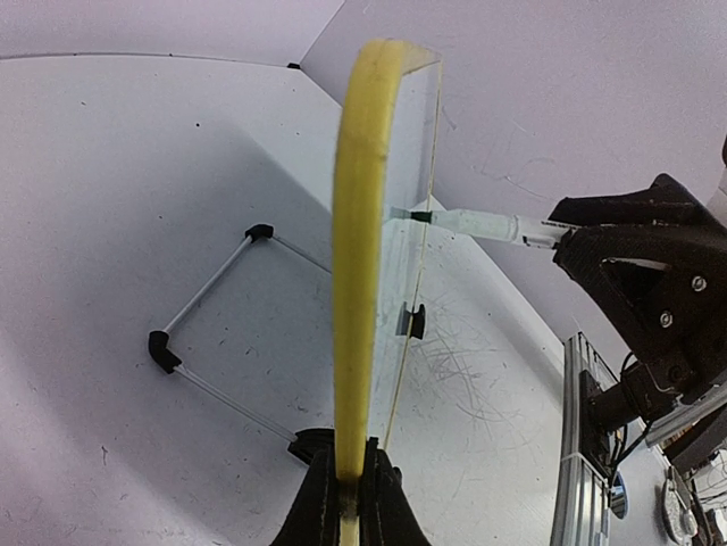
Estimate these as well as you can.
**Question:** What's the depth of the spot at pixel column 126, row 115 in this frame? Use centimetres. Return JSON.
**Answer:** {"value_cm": 30.4}

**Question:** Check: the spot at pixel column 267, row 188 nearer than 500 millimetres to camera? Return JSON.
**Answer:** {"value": true}

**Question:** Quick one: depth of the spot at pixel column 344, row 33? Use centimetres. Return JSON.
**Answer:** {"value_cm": 65.9}

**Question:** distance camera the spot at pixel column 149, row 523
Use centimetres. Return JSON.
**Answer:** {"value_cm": 13.7}

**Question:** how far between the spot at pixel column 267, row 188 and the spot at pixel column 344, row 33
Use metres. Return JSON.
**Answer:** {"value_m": 0.479}

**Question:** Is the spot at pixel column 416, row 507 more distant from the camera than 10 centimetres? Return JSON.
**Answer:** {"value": true}

